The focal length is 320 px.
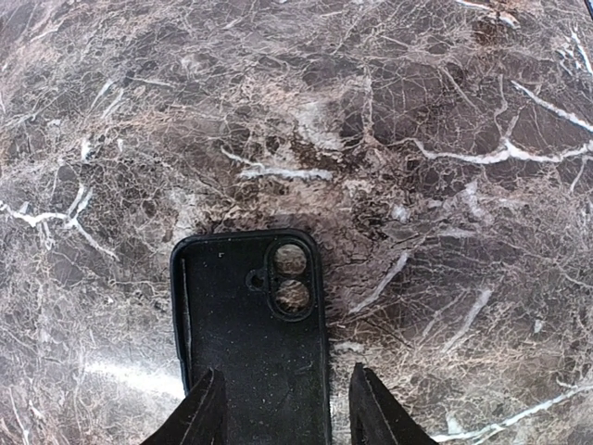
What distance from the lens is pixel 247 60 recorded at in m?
0.17

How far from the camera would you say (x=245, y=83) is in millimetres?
168

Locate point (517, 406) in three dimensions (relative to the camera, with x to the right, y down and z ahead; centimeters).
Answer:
(14.0, 11.2, 13.6)

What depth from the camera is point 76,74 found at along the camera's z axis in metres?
0.18

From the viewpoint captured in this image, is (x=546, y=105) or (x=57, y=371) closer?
(x=546, y=105)

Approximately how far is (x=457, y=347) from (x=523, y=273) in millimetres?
57

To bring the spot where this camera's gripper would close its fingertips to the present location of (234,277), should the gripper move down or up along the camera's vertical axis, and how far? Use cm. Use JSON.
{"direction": "up", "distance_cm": 2.4}

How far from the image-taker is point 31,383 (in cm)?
17.4

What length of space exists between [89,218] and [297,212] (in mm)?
131

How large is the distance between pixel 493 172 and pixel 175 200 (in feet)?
0.58

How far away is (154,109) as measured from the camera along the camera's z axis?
17.3 centimetres

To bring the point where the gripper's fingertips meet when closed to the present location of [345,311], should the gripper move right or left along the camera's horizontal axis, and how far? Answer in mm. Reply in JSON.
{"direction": "right", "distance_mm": 28}

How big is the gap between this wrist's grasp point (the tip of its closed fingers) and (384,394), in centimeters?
3.2

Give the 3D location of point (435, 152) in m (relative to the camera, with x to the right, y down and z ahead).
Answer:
(0.078, -0.037, 0.153)

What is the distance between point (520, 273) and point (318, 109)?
0.476 feet

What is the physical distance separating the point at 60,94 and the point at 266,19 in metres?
0.16

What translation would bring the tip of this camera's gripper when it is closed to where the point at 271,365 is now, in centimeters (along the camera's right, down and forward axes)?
(-0.9, 2.1, 5.9)

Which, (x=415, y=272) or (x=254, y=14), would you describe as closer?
(x=415, y=272)

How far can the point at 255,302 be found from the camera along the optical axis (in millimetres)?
155

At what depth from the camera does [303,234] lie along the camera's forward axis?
0.485 feet

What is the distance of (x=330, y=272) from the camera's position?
156 mm

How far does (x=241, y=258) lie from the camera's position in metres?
0.16

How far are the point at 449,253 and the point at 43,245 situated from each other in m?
0.26

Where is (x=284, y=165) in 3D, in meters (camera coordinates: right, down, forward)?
(-0.002, -0.030, 0.162)
